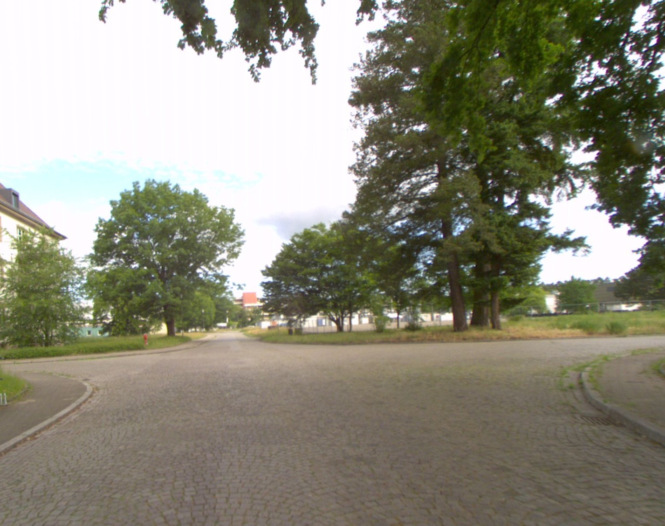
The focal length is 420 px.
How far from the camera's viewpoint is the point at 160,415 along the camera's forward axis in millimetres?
7194

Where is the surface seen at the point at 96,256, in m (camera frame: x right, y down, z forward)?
(-26.00, -1.11, 42.88)

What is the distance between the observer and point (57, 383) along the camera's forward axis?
39.6 ft

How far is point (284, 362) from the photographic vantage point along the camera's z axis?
16.8 m

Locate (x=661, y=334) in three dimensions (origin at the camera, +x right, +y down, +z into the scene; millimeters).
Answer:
(17027, 4115, 27154)

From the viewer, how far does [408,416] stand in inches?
289

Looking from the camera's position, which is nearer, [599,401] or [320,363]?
[599,401]

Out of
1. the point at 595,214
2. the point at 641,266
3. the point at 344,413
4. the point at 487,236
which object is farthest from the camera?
the point at 487,236

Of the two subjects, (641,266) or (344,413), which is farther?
(641,266)

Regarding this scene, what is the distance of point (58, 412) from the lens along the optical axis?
25.0 feet

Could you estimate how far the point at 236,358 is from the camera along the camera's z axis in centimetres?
1894

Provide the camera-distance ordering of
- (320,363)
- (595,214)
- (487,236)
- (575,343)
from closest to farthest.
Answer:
1. (595,214)
2. (320,363)
3. (575,343)
4. (487,236)

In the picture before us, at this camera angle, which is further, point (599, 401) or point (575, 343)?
point (575, 343)

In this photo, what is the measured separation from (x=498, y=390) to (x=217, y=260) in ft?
142

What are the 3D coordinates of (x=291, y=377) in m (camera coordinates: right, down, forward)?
(-1.29, 3.39, 12.42)

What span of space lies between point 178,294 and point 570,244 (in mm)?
33814

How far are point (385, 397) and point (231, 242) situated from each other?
39519 millimetres

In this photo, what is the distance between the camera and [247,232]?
156 feet

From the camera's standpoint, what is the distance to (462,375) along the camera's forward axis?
12.5 m

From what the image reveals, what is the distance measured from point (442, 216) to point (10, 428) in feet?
69.3

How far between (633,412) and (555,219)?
66.3 ft

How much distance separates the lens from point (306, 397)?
29.4ft

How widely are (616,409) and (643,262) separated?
156 inches
